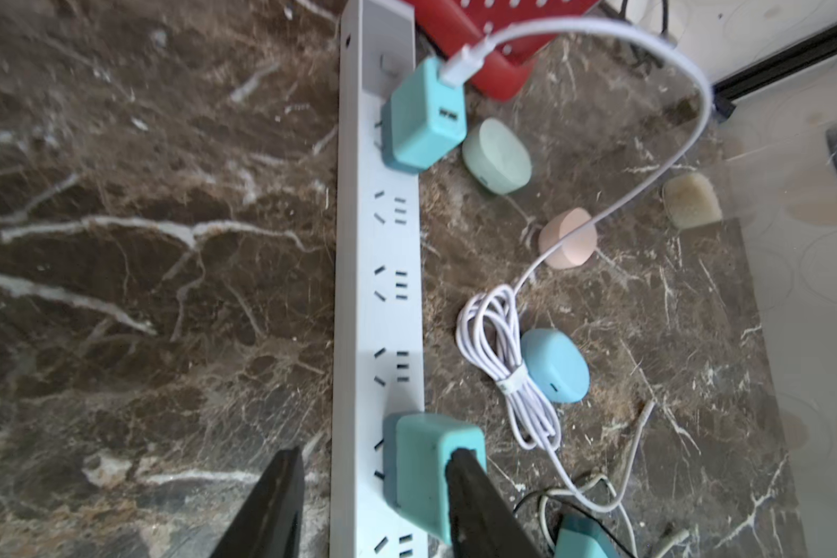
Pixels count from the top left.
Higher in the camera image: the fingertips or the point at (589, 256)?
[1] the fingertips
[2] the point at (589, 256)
[2]
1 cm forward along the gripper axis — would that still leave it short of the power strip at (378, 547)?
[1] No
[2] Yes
[2]
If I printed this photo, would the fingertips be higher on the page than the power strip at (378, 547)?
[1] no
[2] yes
[2]
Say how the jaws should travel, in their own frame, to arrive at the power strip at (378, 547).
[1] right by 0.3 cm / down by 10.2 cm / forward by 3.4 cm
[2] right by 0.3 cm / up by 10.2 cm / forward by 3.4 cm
[1]
